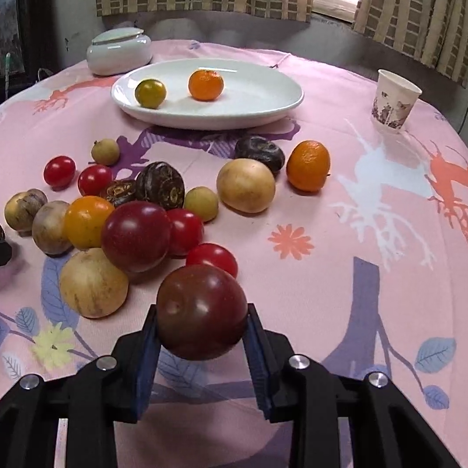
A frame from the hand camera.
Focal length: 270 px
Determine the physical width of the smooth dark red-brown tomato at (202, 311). 3.6 cm
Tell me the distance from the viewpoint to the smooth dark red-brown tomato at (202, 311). 9.5 cm
